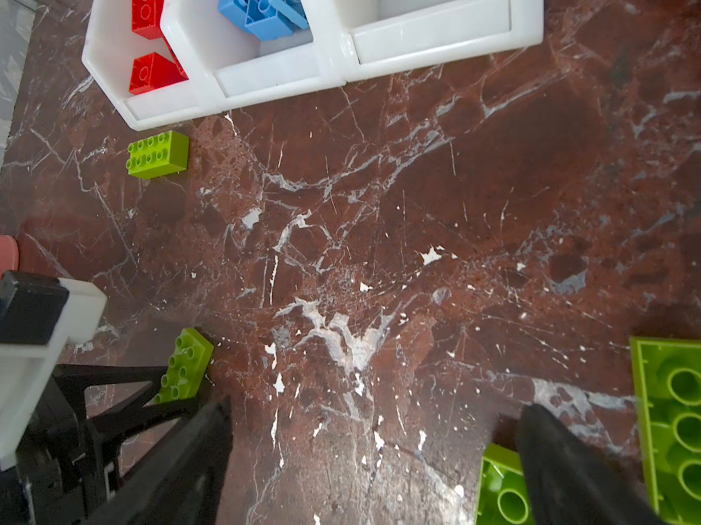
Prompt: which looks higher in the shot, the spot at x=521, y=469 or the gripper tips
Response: The gripper tips

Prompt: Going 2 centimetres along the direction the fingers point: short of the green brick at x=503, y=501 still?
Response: Yes

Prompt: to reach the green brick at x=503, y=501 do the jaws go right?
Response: Yes

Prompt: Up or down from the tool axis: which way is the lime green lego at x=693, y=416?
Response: Down

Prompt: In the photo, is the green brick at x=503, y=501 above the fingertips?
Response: No

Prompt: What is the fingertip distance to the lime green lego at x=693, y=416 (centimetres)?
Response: Around 14.1 centimetres

